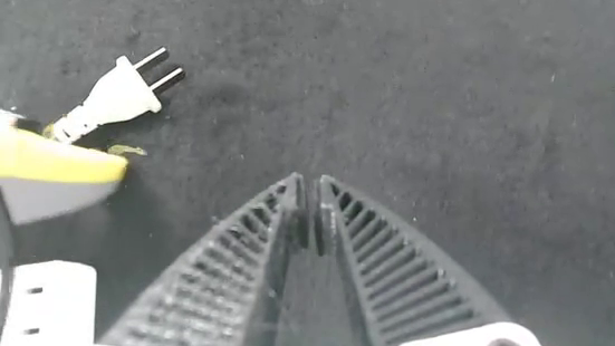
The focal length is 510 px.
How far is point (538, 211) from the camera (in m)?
0.181
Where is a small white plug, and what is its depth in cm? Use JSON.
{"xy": [119, 97], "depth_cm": 19.7}
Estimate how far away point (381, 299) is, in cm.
9.0
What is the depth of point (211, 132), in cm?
20.1
